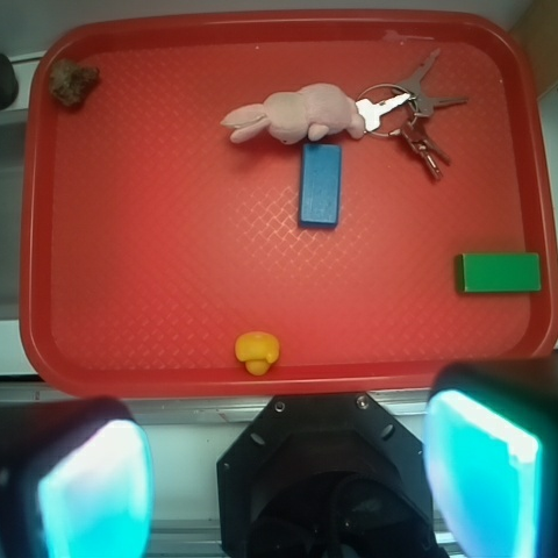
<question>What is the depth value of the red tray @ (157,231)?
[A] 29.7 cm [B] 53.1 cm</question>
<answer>A</answer>
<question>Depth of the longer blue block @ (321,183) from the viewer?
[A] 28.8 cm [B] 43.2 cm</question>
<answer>A</answer>
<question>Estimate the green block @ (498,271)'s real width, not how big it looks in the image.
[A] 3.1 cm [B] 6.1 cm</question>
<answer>A</answer>
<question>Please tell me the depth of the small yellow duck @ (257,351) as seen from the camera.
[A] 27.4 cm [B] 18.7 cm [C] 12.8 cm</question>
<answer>A</answer>
